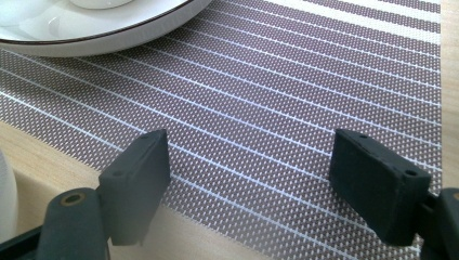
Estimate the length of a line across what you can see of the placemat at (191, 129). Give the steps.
Physical size ≈ 21.0 cm
Edge pixels: (22, 129), (440, 129)
Apparent size = 440 − 22 = 418 px
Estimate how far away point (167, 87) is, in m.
0.131
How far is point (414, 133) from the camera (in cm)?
11.5
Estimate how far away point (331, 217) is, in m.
0.096
